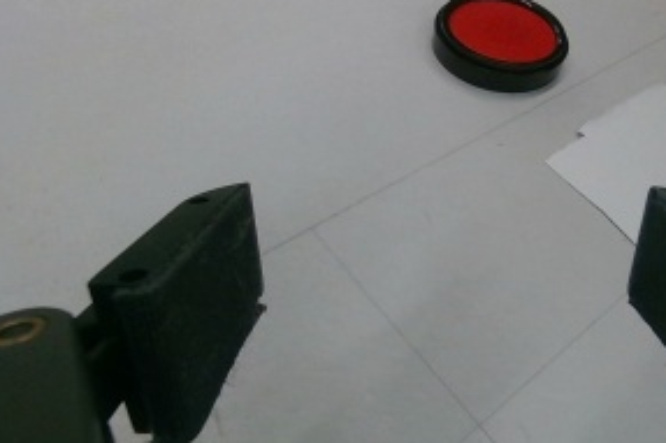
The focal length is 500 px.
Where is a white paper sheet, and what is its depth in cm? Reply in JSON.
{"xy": [653, 142], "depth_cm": 23.7}
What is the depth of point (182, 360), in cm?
7.6
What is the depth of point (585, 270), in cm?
19.0
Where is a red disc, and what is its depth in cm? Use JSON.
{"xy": [497, 26], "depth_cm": 25.3}
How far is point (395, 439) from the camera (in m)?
0.147
